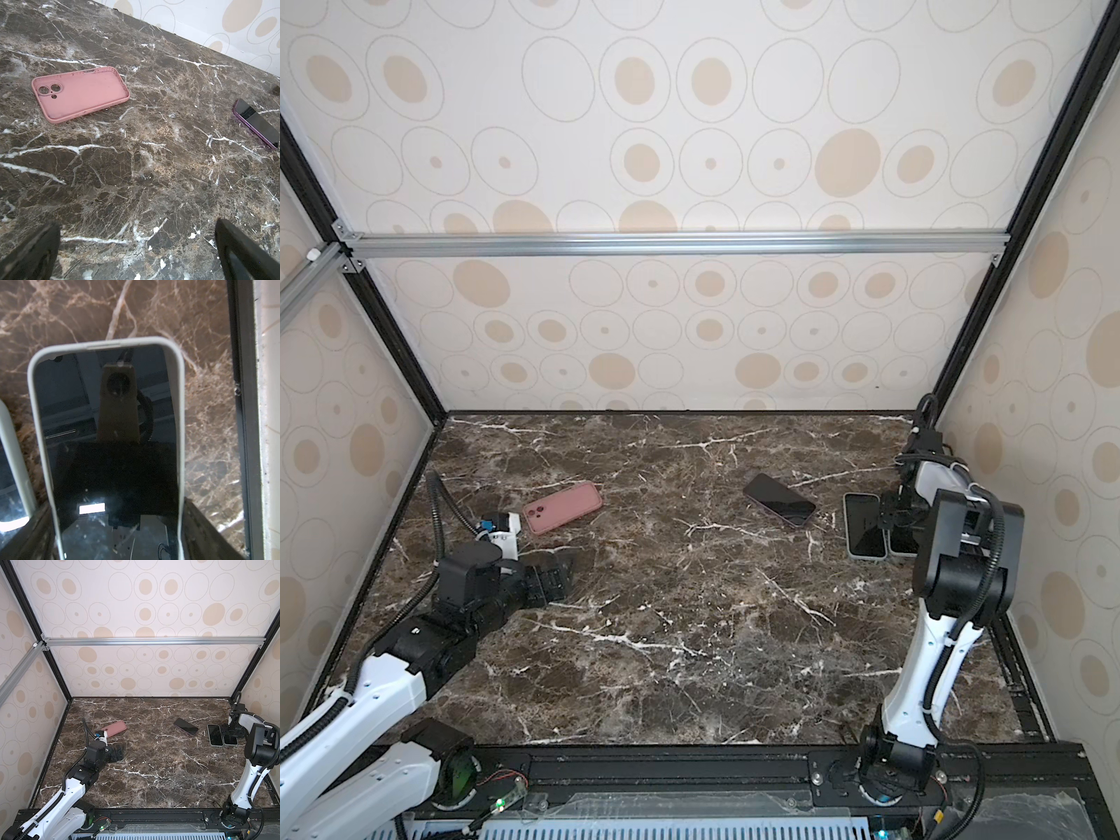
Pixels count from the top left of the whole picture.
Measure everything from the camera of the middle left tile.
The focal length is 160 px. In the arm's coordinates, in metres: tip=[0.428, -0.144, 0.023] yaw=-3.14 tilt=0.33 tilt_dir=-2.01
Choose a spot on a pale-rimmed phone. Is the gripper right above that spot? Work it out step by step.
Pale-rimmed phone: pixel (107, 425)
Where the gripper would land: (116, 508)
Offset right in the picture ≈ -0.005 m
Offset up in the picture ≈ 0.047 m
Picture right, in the arm's axes = (cos(yaw), sin(yaw)) = (cos(-3.14), sin(-3.14)) = (-1.000, -0.002)
Picture up, in the arm's axes = (-sin(yaw), cos(yaw)) = (0.002, -1.000)
Move = offset right × picture right + offset up × picture up = -0.005 × (-1.000, -0.002) + 0.047 × (0.002, -1.000) = (0.005, -0.047) m
New position = tip + move = (0.428, -0.144) + (0.005, -0.047) = (0.433, -0.191) m
Length of the move = √(0.005² + (-0.047)²) = 0.047 m
Lined up (within 0.02 m)? 0.047 ≥ 0.02, so no
